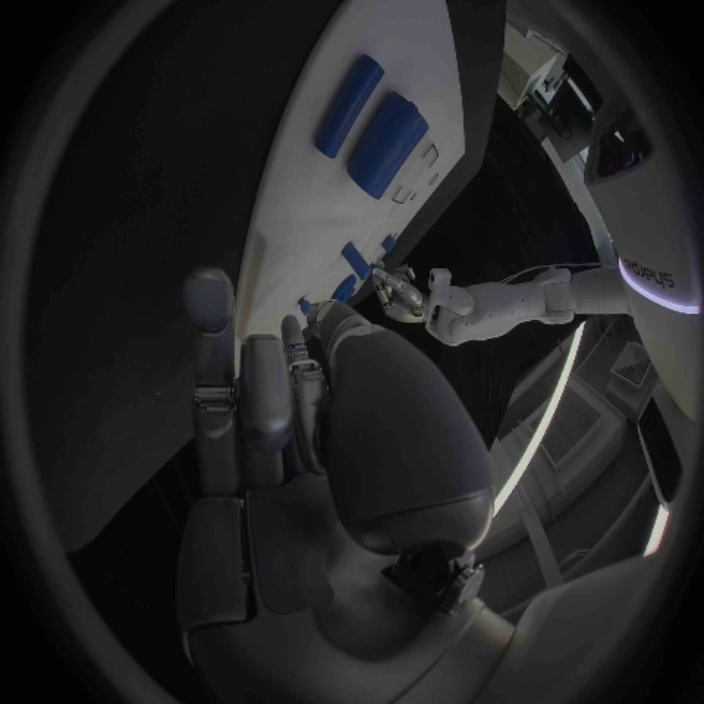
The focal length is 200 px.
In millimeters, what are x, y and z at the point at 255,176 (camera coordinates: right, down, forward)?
(-46, -71, 79)

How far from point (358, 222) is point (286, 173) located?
5.07 inches

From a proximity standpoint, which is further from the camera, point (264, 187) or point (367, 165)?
point (367, 165)

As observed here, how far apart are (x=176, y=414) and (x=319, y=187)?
23.7 cm

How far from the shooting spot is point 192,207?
0.207 feet

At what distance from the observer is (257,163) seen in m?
0.074

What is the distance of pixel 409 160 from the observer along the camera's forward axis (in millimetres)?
147

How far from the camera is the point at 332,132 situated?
74mm

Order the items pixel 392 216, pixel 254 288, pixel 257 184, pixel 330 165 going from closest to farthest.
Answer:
pixel 257 184
pixel 330 165
pixel 254 288
pixel 392 216

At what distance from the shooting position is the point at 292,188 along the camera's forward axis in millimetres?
99

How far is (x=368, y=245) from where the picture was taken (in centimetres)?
29.4

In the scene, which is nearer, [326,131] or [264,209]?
[326,131]

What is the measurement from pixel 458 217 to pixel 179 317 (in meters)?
0.973

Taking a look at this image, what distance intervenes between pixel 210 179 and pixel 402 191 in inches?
7.28

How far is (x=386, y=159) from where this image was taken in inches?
4.03

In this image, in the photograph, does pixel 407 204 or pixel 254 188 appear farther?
pixel 407 204

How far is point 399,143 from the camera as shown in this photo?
0.310 feet

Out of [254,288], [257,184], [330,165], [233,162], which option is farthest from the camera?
[254,288]

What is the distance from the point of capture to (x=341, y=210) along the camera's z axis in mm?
158

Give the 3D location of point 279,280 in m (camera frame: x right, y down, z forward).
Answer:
(-0.058, -0.048, 0.161)

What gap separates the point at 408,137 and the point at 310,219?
8.3cm

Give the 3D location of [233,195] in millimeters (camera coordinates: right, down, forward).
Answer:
(-56, -62, 77)

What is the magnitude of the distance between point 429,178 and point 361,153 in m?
0.208
